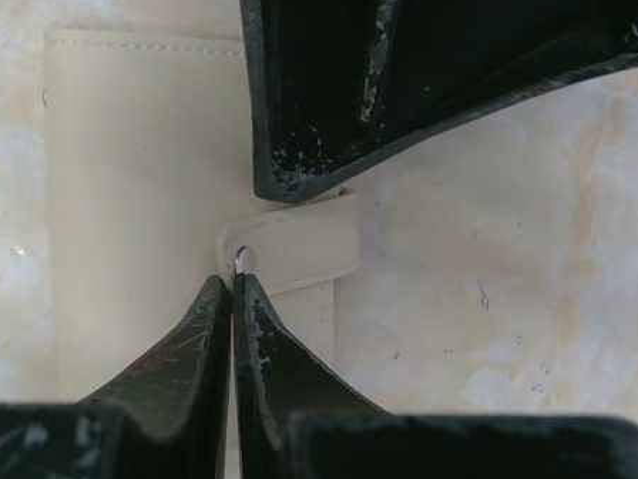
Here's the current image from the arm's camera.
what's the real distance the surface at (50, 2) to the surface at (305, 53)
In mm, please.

77 millimeters

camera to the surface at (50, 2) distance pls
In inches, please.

5.7 inches

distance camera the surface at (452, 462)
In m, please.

0.034 meters

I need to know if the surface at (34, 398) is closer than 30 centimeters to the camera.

yes

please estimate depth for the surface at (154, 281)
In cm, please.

16.5 centimeters

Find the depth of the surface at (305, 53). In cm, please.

11.4 centimeters

